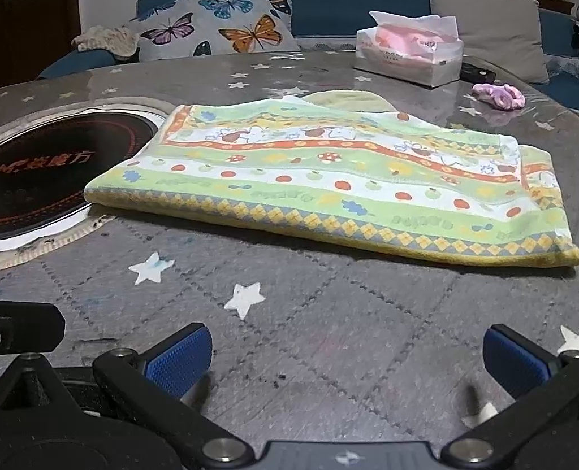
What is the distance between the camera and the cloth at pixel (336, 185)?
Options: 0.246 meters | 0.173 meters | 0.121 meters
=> 0.246 meters
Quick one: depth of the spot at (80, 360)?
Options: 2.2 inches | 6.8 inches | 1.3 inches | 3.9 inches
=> 6.8 inches
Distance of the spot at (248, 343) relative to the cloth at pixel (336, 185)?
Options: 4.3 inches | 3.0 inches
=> 4.3 inches
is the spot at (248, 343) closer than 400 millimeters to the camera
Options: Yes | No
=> Yes
